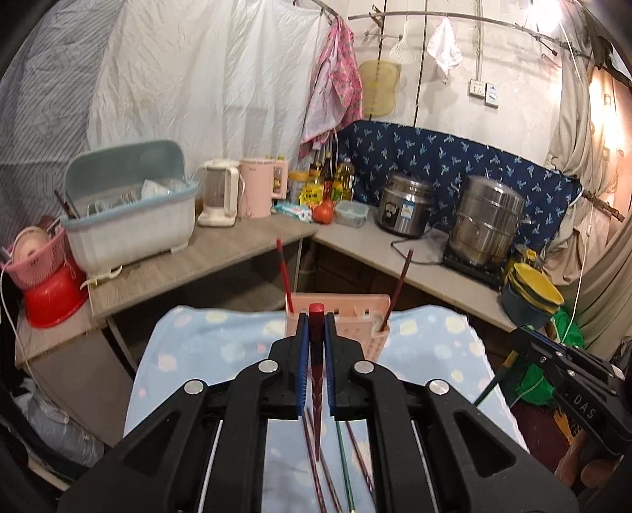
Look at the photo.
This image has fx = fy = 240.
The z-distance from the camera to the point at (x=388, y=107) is 1.206 m.
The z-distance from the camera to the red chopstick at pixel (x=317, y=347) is 0.116 m.
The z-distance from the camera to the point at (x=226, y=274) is 1.148 m.
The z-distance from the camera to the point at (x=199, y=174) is 0.834 m.
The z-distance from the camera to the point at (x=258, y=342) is 0.455 m.
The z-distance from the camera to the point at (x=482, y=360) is 0.446 m.
